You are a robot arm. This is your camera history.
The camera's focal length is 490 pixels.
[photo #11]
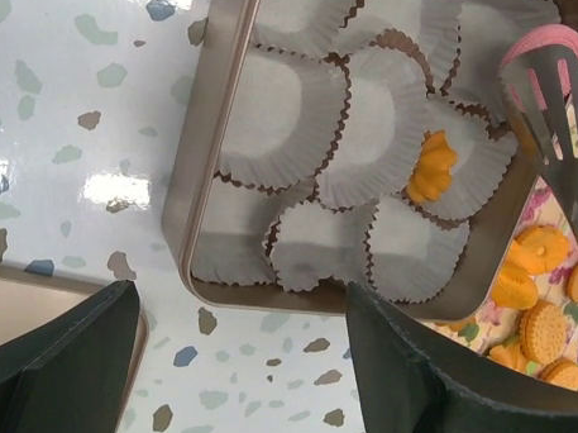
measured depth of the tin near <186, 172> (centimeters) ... 23.1
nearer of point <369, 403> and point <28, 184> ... point <369, 403>
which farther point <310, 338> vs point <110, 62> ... point <310, 338>
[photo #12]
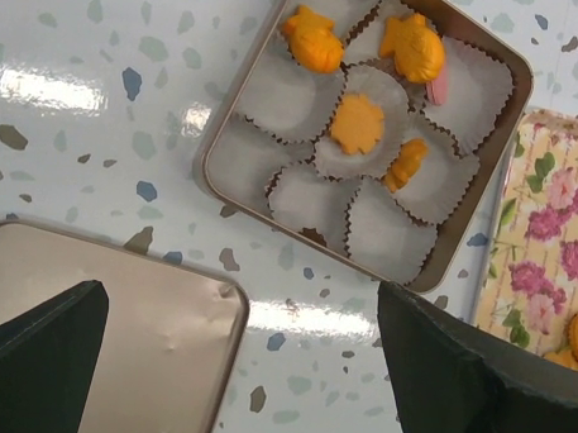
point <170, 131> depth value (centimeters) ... 33.7
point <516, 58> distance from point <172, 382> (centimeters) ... 33.4
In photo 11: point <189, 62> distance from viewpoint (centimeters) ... 24.0
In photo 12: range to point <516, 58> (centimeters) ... 34.8
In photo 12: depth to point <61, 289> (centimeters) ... 32.3
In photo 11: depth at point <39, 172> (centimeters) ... 23.0
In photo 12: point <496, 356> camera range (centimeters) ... 8.9
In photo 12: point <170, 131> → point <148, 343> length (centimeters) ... 14.9
